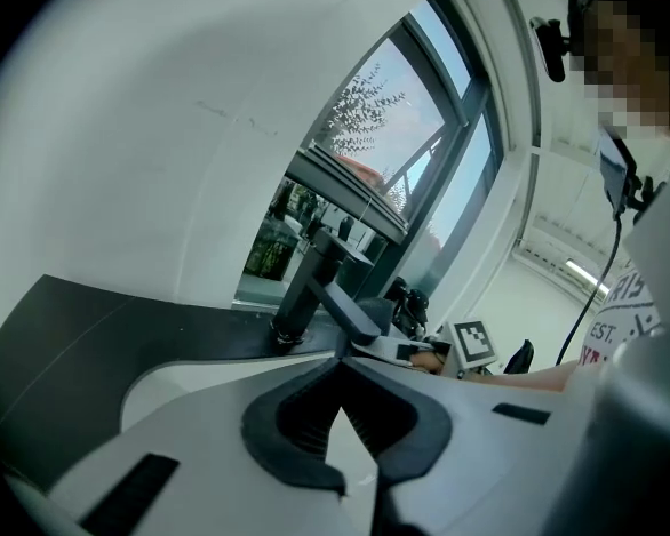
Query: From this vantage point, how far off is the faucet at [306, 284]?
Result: It's about 0.238 m away.
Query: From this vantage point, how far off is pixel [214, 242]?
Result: It's about 0.225 m away.
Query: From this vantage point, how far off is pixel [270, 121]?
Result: It's about 0.188 m away.
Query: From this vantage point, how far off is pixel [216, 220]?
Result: It's about 0.214 m away.
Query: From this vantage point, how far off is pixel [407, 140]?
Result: It's about 0.668 m away.
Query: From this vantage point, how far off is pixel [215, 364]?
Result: It's about 0.174 m away.
